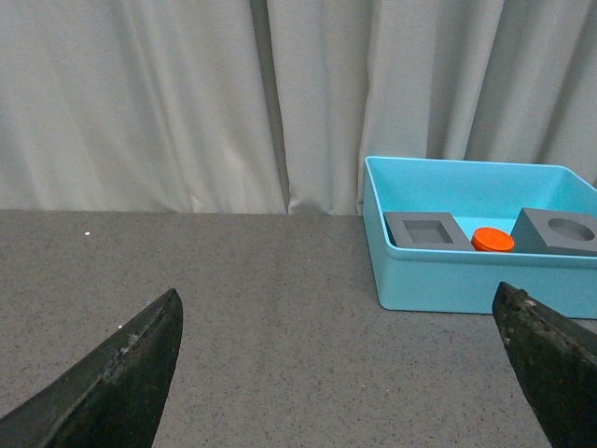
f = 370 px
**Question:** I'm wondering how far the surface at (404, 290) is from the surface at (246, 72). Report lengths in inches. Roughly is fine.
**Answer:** Approx. 14 in.

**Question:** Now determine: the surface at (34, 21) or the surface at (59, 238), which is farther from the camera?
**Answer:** The surface at (59, 238).

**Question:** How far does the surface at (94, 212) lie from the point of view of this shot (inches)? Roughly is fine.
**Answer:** Approx. 25 in.

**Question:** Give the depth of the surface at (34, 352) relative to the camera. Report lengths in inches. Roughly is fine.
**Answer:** Approx. 15 in.

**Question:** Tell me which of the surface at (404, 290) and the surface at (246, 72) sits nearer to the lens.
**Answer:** The surface at (404, 290).

